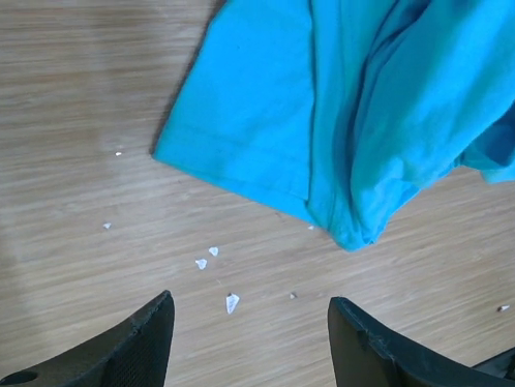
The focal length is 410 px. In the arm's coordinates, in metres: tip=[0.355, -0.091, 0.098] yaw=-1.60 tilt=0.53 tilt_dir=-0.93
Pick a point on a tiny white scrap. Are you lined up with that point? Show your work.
Tiny white scrap: pixel (233, 299)
Spot straight below the gripper: (186, 205)
Gap right in the image ≈ 0.025 m
Gap up in the image ≈ -0.074 m
Image right, in the arm's axes = (cos(yaw), sin(yaw)) = (cos(-1.60), sin(-1.60)) = (-0.029, -1.000)
Image up, in the arm's axes = (-sin(yaw), cos(yaw)) = (1.000, -0.029)
Move = gap right × image right + gap up × image up = 0.025 × (-0.029, -1.000) + (-0.074) × (1.000, -0.029) = (-0.075, -0.023) m
Target = tip + move = (0.355, -0.091) + (-0.075, -0.023) = (0.280, -0.114) m
Distance to move = √((-0.075)² + (-0.023)²) = 0.078 m
Lined up (within 0.02 m)? 0.078 ≥ 0.02, so no
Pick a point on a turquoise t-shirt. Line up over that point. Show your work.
Turquoise t-shirt: pixel (322, 109)
Spot straight below the gripper: (186, 205)
Gap right in the image ≈ 0.075 m
Gap up in the image ≈ 0.045 m
Image right, in the arm's axes = (cos(yaw), sin(yaw)) = (cos(-1.60), sin(-1.60)) = (-0.029, -1.000)
Image up, in the arm's axes = (-sin(yaw), cos(yaw)) = (1.000, -0.029)
Move = gap right × image right + gap up × image up = 0.075 × (-0.029, -1.000) + 0.045 × (1.000, -0.029) = (0.043, -0.076) m
Target = tip + move = (0.355, -0.091) + (0.043, -0.076) = (0.398, -0.167) m
Distance to move = √(0.043² + (-0.076)²) = 0.087 m
Lined up already (within 0.02 m)? 0.087 ≥ 0.02, so no
